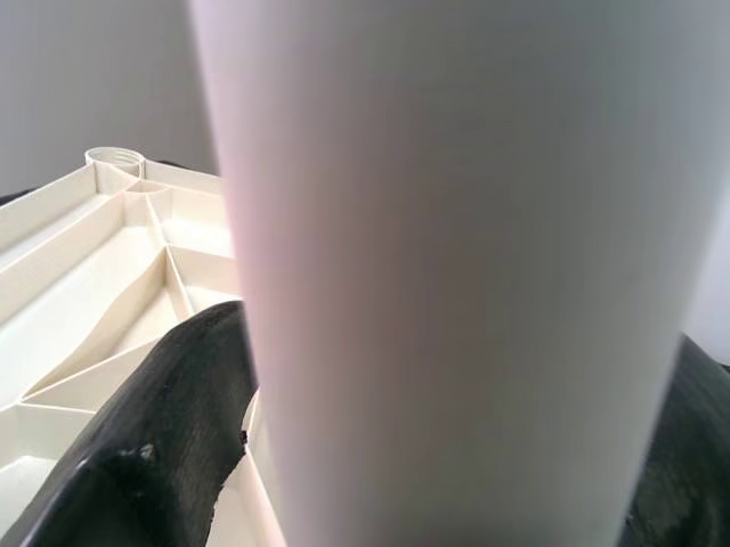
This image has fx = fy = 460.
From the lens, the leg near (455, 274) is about 4.8 centimetres away.
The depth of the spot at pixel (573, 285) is 5.0 centimetres.
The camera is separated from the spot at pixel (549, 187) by 4.5 centimetres.
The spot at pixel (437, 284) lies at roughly 4.8 centimetres from the camera.
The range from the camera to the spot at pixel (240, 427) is 7.6 centimetres.
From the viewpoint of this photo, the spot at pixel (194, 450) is 6.3 centimetres away.
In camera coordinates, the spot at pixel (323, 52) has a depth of 4.6 centimetres.
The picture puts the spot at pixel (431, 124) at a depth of 4.3 centimetres.
